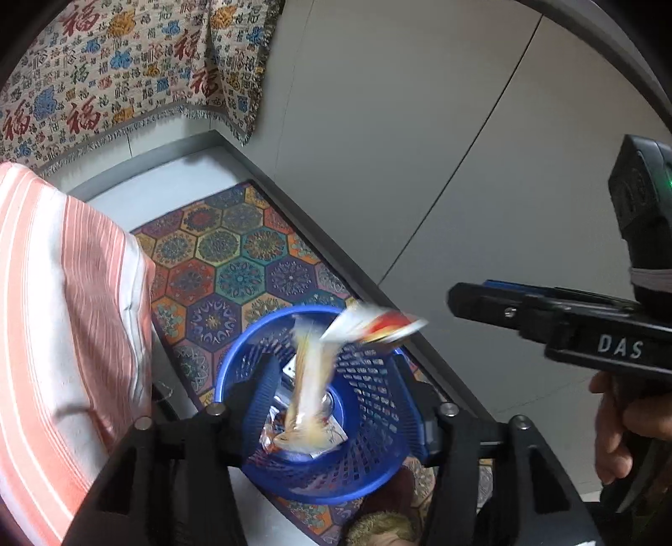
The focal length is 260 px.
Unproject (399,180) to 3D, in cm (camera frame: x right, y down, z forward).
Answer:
(11.5, -18.7, 40.0)

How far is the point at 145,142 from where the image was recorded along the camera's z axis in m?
0.634

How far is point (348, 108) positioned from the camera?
387 millimetres

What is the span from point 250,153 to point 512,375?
2.993 ft

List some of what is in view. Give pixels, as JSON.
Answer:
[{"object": "falling yellow plastic snack wrapper", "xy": [309, 378]}]

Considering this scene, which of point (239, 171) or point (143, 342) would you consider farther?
point (239, 171)

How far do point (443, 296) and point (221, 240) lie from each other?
1.918 ft

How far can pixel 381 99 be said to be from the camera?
0.331m

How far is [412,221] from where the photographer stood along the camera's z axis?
42.4cm

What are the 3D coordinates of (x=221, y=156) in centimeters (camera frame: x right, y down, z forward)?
(-44.9, -54.3, 87.6)

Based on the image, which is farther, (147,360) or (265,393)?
(147,360)

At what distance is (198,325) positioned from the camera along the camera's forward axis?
530mm

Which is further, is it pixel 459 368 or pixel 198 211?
pixel 198 211

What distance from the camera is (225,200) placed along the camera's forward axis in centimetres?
75.3

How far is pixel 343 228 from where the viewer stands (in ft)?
1.875

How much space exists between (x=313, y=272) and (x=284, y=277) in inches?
3.16

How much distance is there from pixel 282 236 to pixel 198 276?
0.270m

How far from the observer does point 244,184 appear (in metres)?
0.815
